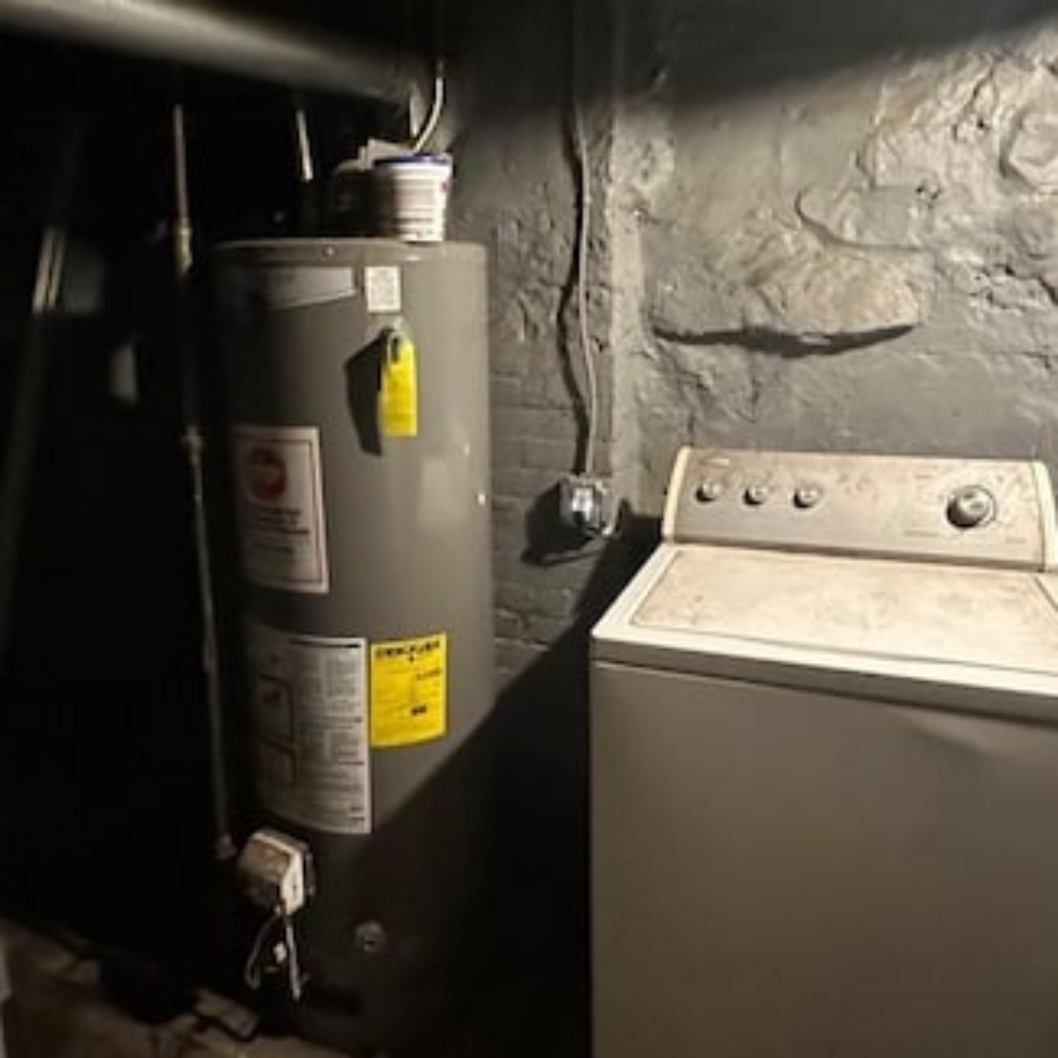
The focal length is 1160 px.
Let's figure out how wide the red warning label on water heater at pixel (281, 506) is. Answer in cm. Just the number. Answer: 13.6
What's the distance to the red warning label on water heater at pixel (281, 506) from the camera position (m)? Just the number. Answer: 1.777
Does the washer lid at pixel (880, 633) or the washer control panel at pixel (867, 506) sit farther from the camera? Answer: washer control panel
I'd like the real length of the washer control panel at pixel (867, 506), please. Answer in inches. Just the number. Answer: 24.6
